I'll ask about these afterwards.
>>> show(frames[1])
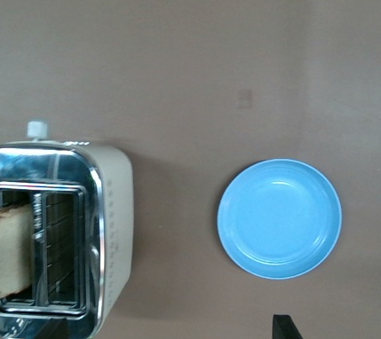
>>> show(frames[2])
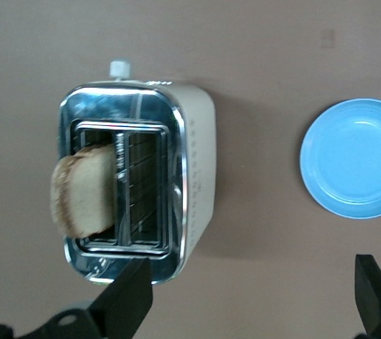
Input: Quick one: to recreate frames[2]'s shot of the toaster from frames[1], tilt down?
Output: Yes.
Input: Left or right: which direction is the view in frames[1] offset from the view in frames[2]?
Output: Right.
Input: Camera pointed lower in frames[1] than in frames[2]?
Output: No.
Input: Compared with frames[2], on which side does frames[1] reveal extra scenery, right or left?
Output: Right.
